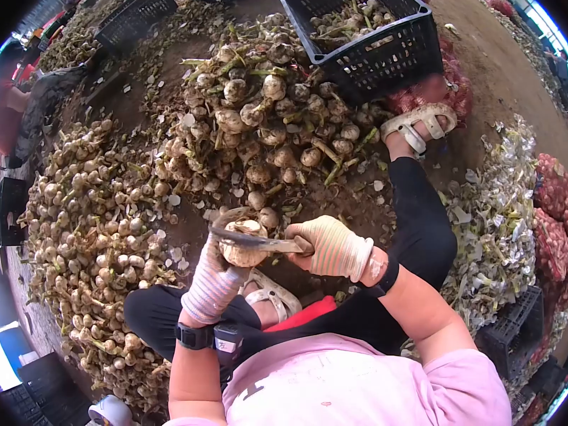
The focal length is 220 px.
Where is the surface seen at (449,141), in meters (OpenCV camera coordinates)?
(0.624, -0.277, 0.616)

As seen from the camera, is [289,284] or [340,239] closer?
[340,239]

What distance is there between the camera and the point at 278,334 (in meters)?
0.41

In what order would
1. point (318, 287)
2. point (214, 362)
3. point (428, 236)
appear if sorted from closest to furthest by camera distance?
1. point (214, 362)
2. point (428, 236)
3. point (318, 287)

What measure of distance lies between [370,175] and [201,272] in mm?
553

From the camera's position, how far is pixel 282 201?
2.112 ft

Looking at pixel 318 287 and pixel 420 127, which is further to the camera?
pixel 318 287

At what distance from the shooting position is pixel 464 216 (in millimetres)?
524

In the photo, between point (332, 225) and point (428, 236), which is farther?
point (428, 236)

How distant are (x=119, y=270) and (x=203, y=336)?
550 millimetres

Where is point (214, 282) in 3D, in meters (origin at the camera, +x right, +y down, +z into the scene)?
(-0.082, 0.081, 0.237)

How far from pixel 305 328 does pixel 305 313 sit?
0.07 m

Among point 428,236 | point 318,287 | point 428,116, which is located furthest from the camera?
point 318,287

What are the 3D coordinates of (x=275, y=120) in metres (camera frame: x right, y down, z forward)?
(-0.021, -0.228, 0.504)

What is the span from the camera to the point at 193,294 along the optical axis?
23.9 cm

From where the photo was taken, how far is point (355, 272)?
0.27 meters

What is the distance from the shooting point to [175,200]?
65.1 centimetres

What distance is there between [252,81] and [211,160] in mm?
236

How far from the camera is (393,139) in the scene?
543 millimetres

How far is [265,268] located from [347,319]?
0.31 m

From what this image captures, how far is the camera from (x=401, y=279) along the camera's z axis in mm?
265

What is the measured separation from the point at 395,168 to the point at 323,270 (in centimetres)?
36.2

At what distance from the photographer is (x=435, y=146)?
62.2 cm
